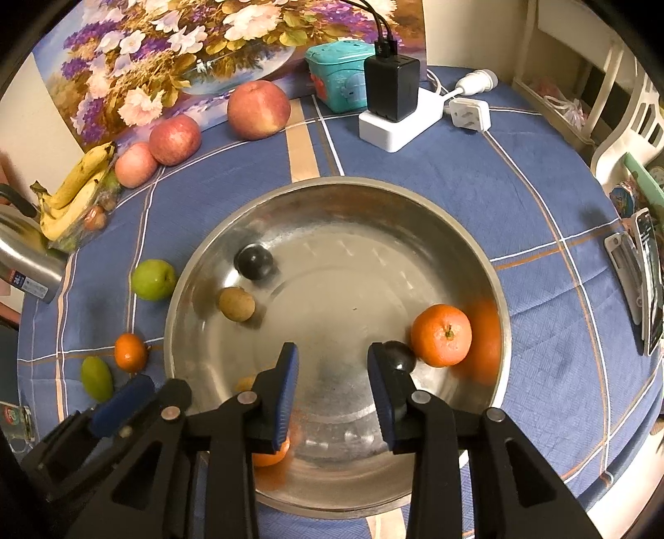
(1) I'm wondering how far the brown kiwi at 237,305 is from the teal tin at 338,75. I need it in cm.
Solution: 26.1 cm
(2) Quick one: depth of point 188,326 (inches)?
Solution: 6.5 in
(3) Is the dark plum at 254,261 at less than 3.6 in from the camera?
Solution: No
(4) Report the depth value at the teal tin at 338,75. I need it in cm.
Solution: 21.1 cm
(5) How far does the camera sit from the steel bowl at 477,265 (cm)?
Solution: 14.5 cm
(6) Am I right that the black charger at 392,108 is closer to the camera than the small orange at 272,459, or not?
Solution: No
